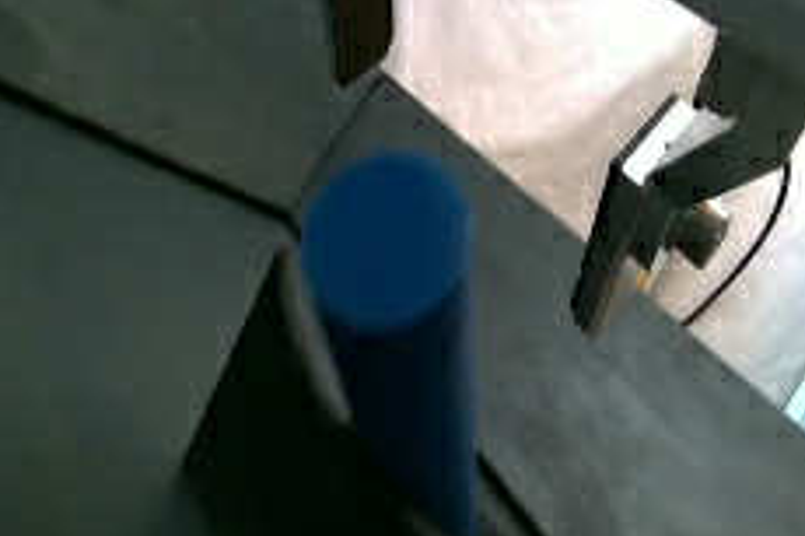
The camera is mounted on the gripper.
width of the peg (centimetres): 3
